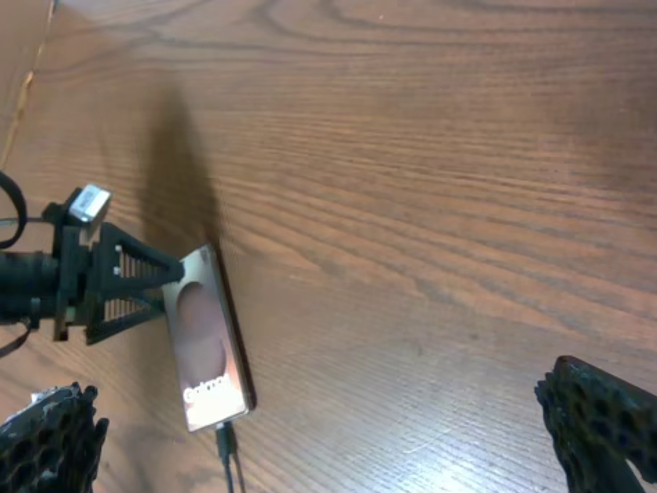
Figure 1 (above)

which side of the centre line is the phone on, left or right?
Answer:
left
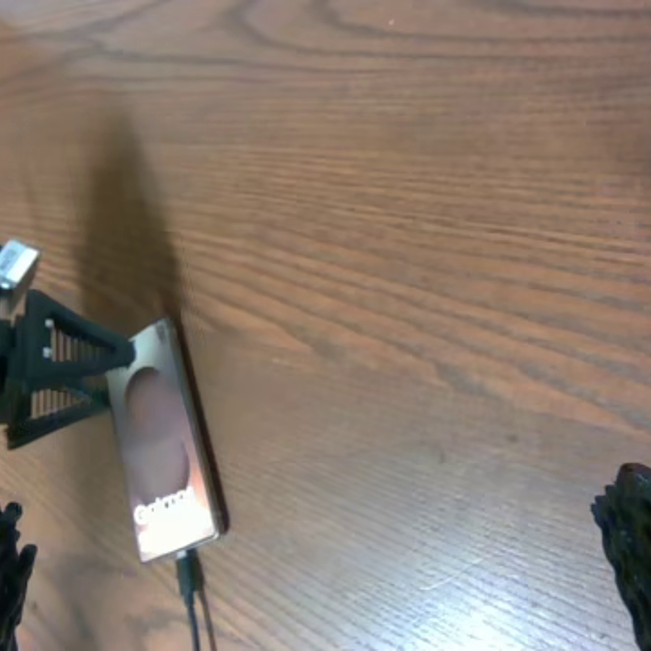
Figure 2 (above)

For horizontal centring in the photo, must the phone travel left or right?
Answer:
right
